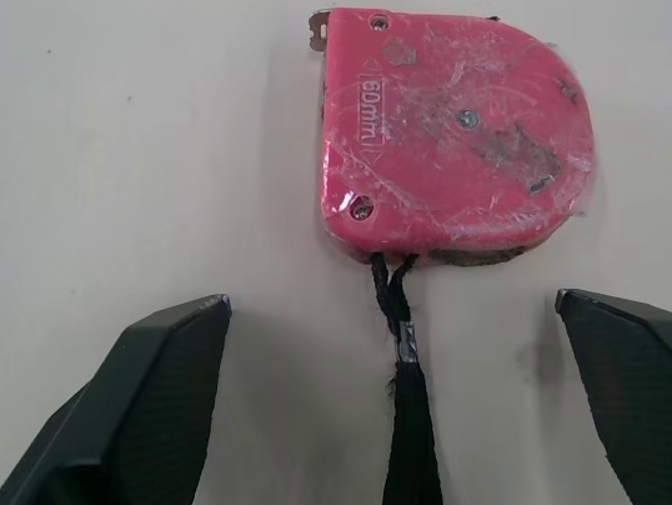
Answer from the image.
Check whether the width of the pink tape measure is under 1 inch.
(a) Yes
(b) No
b
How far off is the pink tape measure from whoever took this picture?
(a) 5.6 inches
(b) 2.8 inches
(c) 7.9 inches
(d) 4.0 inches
d
